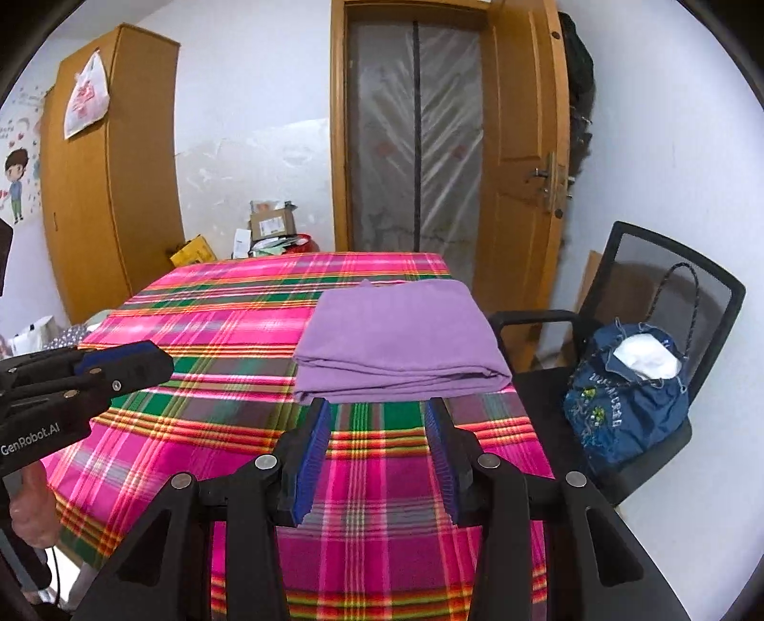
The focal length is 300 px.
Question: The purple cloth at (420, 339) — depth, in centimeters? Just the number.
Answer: 31.4

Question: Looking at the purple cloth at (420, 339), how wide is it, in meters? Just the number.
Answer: 0.222

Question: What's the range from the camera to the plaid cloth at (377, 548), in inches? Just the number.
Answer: 6.2

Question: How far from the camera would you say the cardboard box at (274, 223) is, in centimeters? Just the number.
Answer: 133.4

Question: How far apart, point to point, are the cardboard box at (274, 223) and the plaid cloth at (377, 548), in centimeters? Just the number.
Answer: 145.2

